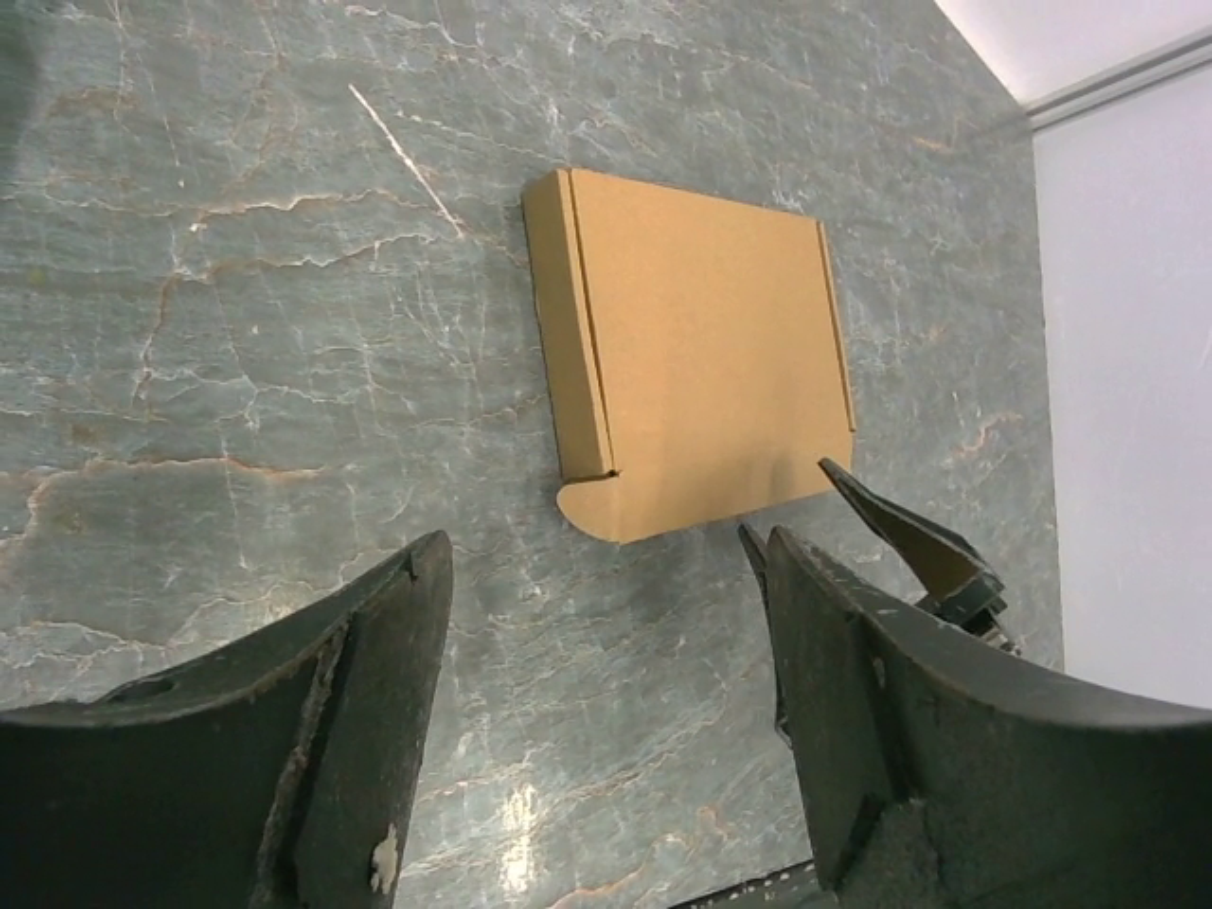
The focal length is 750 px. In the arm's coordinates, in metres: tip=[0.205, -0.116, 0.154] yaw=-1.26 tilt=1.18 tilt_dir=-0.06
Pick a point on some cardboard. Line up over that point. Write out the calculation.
Cardboard: pixel (688, 313)
Spot straight below the gripper: (327, 568)
Gap right in the picture ≈ 0.151 m
Gap up in the picture ≈ 0.121 m
Picture right, in the arm's axes = (cos(yaw), sin(yaw)) = (cos(-1.26), sin(-1.26)) = (0.306, -0.952)
Picture up, in the arm's axes = (-sin(yaw), cos(yaw)) = (0.952, 0.306)
Move = gap right × picture right + gap up × picture up = 0.151 × (0.306, -0.952) + 0.121 × (0.952, 0.306) = (0.161, -0.107) m
New position = tip + move = (0.205, -0.116) + (0.161, -0.107) = (0.366, -0.223) m
Distance to move = √(0.161² + (-0.107)²) = 0.193 m
Lined up before moving (within 0.02 m)? 0.193 ≥ 0.02, so no
